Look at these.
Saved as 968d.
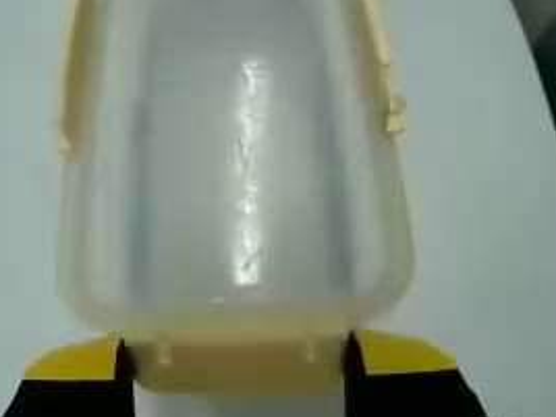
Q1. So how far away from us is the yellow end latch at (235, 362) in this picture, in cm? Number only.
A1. 11.5

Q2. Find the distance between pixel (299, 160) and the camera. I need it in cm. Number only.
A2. 19.6

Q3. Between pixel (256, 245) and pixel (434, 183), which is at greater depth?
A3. pixel (434, 183)

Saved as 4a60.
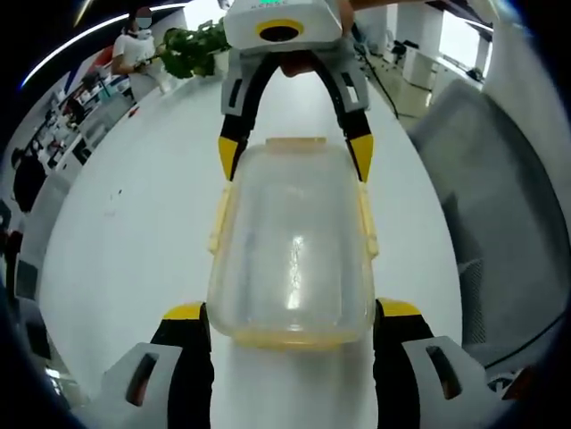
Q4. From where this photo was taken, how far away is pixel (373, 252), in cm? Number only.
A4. 11.3

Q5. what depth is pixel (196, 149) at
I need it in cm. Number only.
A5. 31.4

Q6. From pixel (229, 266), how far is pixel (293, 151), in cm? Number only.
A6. 11.1

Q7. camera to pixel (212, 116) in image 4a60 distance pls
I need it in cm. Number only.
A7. 37.9

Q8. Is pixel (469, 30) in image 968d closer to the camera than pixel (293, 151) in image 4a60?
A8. no

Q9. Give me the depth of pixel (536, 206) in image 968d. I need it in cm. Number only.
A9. 24.2

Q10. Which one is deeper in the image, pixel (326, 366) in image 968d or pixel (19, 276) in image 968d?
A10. pixel (19, 276) in image 968d

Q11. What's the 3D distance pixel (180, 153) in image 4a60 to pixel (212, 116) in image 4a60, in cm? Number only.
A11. 13.4

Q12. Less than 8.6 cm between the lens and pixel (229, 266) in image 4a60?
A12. no

